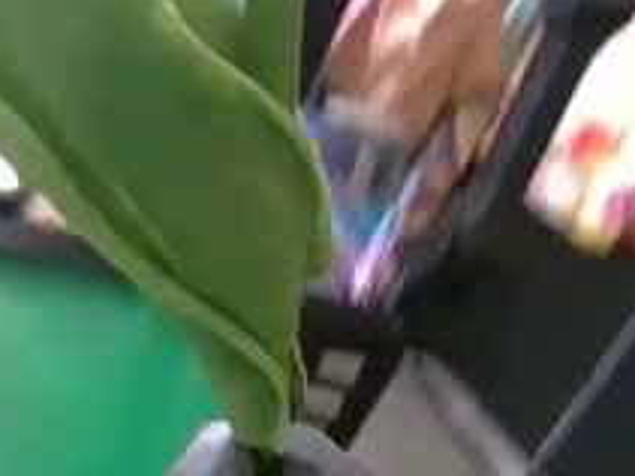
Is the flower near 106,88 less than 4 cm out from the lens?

no

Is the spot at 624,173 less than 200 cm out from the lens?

no

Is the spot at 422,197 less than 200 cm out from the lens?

no

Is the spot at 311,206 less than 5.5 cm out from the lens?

no

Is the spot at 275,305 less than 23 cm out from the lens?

yes

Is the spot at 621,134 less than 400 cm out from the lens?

yes

